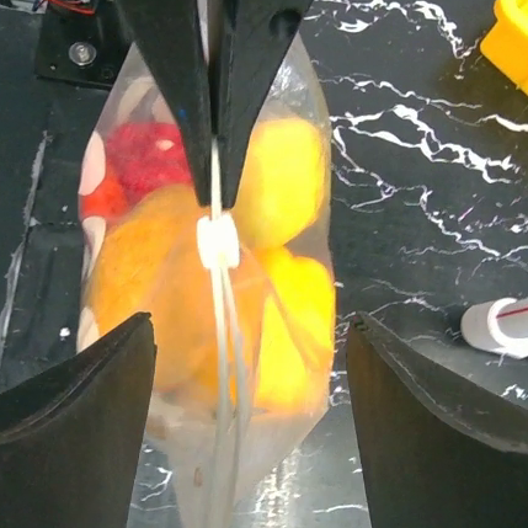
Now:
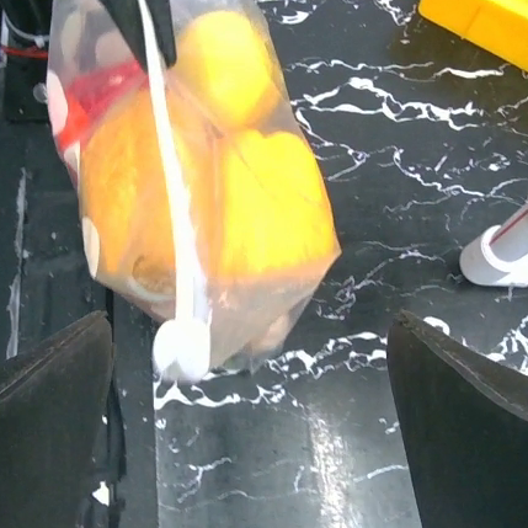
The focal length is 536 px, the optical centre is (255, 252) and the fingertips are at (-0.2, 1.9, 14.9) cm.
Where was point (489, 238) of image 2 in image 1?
[498, 310]
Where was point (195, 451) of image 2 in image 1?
[166, 455]
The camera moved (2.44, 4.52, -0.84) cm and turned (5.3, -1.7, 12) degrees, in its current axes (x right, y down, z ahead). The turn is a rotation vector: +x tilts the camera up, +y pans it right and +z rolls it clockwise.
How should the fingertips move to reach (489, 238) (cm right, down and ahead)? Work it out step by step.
Same point in image 1: (498, 310)
Lens distortion: small
Corrected for the turn = (498, 310) rotated by (-5.3, 1.7, -12) degrees = (532, 306)
Disparity in y = 306 - 238 = 68 px
Pixels from centre = 306 - 252 = 54 px
Depth = (focal length * move down - pixels from centre * move ahead) / disparity = (536 * 4.52 - 54 * (-0.84)) / 68 = (2422.72 - (-45.36)) / 68 = 2468.08 / 68 = 36.3 cm
Right of the camera = (x - centre x) * depth / focal length = (489 - 255) * 36.3 / 536 = 15.8 cm
Down from the camera = (y - centre y) * depth / focal length = (238 - 252) * 36.3 / 536 = -0.9 cm
Offset = (right, down, depth) - fingertips = (15.8, -0.9, 36.3) - (-0.2, 1.9, 14.9) = (16.0, -2.8, 21.4) cm
Is that point where the fingertips would close? no
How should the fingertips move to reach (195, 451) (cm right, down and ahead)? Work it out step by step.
Same point in image 1: (166, 455)
Lens distortion: small
Corrected for the turn = (166, 455) rotated by (-5.3, 1.7, -12) degrees = (230, 526)
Disparity in y = 526 - 451 = 75 px
Pixels from centre = 526 - 252 = 274 px
Depth = (focal length * move down - pixels from centre * move ahead) / disparity = (536 * 4.52 - 274 * (-0.84)) / 75 = (2422.72 - (-230.16)) / 75 = 2652.88 / 75 = 35.4 cm
Right of the camera = (x - centre x) * depth / focal length = (195 - 255) * 35.4 / 536 = -4.0 cm
Down from the camera = (y - centre y) * depth / focal length = (451 - 252) * 35.4 / 536 = 13.1 cm
Offset = (right, down, depth) - fingertips = (-4.0, 13.1, 35.4) - (-0.2, 1.9, 14.9) = (-3.8, 11.2, 20.5) cm
Is that point where the fingertips would close? no
